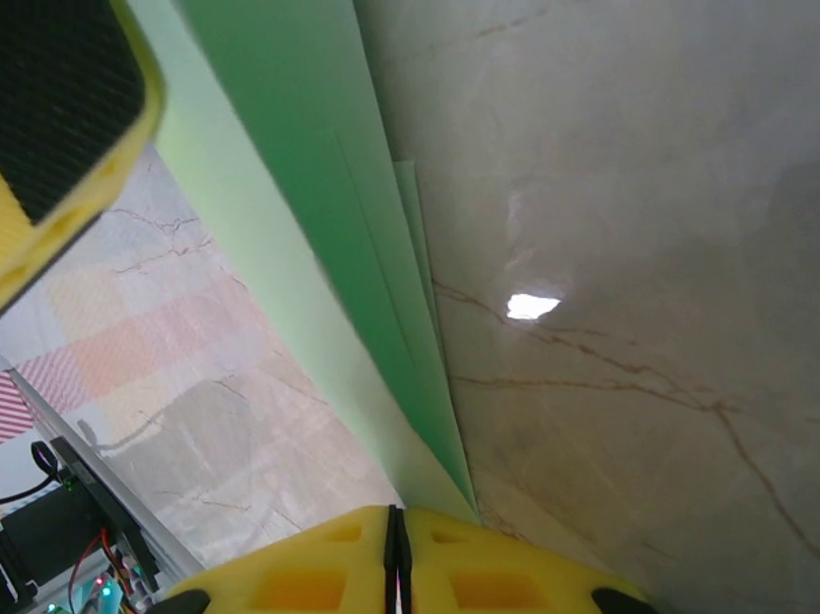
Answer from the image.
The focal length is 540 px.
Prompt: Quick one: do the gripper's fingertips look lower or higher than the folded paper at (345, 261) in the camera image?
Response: Lower.

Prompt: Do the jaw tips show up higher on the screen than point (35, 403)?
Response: No.

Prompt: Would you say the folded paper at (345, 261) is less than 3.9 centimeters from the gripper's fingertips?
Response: No.

